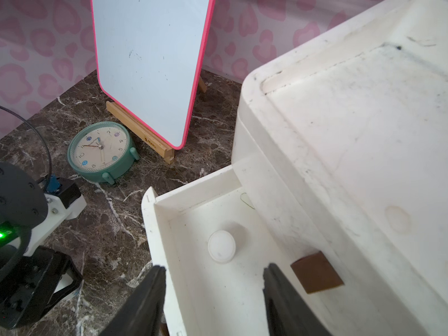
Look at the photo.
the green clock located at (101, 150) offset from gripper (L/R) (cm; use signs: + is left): +23.2
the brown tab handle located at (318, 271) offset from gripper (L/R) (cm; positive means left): -7.0
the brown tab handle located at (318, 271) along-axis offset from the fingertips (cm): 2.1
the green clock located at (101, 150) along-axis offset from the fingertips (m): 0.297
